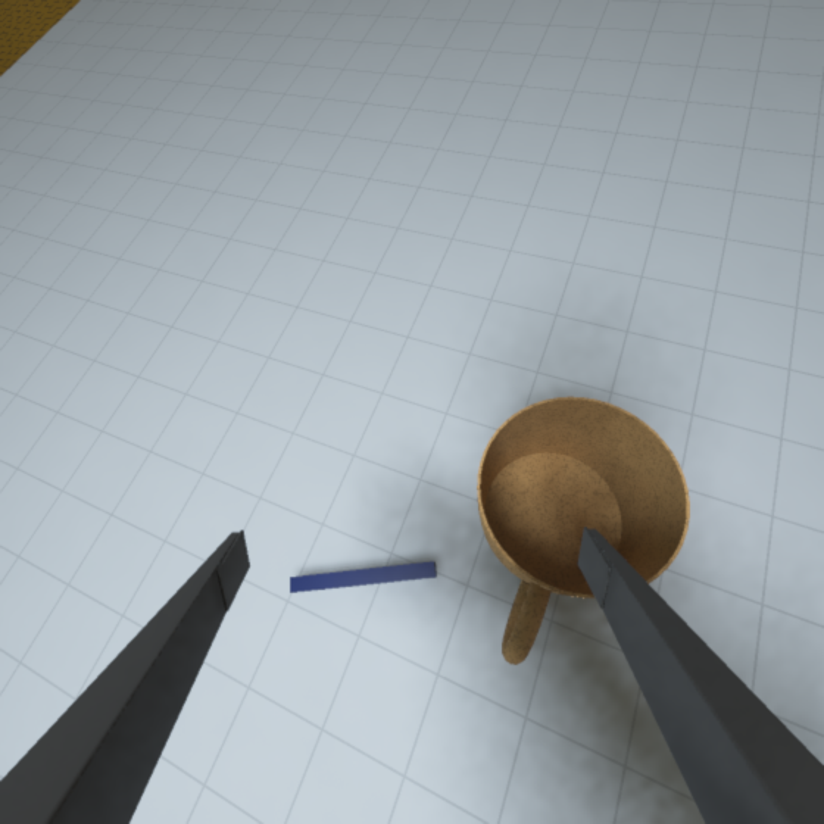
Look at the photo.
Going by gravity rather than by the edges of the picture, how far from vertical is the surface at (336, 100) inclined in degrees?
90
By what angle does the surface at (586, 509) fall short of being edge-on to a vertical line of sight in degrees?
90
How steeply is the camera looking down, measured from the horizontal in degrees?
66
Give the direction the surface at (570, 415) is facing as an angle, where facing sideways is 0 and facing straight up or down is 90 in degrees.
1
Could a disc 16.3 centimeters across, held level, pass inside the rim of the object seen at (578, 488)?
no
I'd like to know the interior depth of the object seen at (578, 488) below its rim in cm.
7.8
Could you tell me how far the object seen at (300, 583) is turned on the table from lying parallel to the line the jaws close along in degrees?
5
